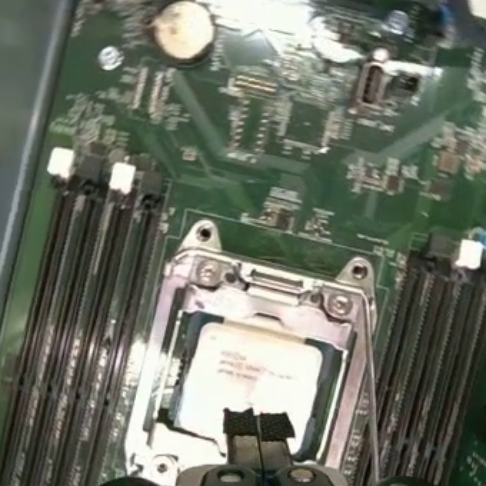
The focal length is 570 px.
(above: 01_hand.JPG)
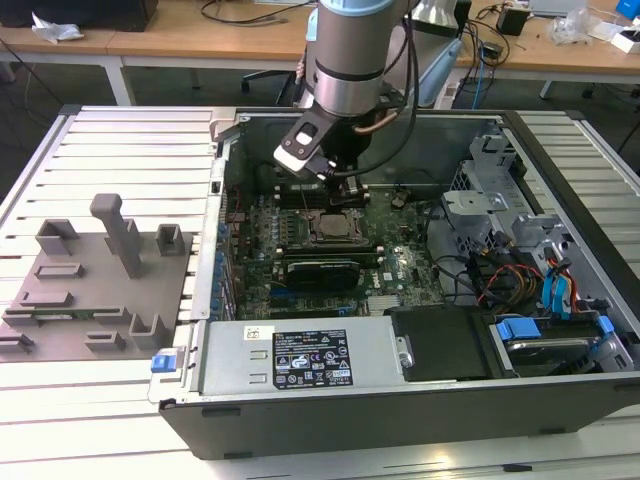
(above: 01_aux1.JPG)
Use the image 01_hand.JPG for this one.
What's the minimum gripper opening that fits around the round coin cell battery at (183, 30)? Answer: around 0.021 metres
